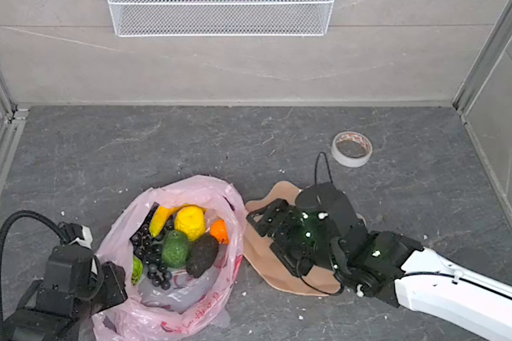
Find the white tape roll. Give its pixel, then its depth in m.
(342, 158), 1.109 m
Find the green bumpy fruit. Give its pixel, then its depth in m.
(176, 247), 0.913 m
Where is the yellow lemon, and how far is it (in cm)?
(192, 219), 95.5 cm
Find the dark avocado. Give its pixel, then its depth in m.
(203, 251), 0.922 m
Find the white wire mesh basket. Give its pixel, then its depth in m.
(285, 0), 0.893 m
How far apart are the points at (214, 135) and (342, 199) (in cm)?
58.9
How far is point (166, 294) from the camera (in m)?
0.910
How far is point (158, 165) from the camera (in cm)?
111.0
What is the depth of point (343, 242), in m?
0.616
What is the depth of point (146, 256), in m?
0.935
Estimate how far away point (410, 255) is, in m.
0.578
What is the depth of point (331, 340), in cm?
86.3
